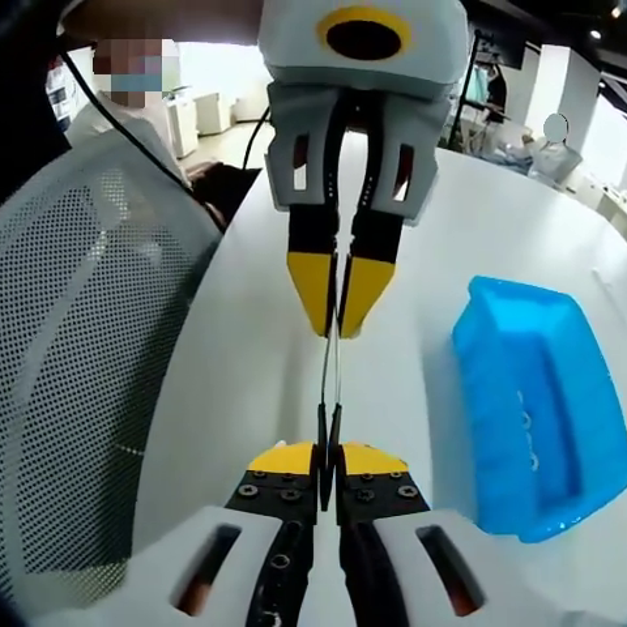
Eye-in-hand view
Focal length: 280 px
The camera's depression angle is 50°.
